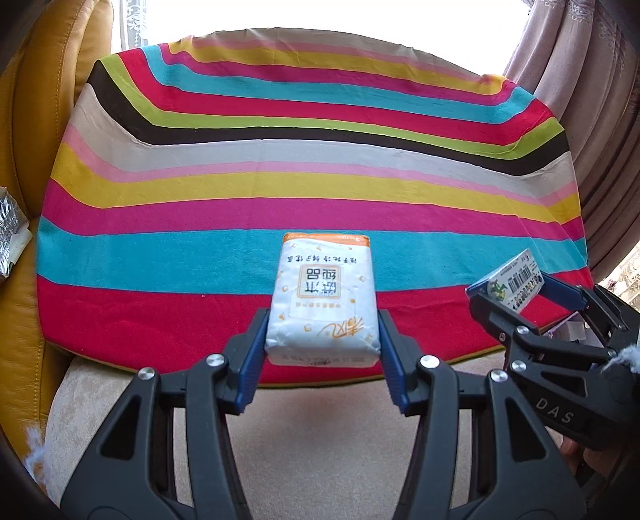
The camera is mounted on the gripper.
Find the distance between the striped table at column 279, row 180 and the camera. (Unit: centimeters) 25.7
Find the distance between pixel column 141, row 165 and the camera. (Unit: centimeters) 25.1
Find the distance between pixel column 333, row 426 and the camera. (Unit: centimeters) 12.5
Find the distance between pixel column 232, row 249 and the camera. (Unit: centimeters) 19.6
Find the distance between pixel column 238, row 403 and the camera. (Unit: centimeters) 6.2
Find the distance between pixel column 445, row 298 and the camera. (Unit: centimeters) 19.1
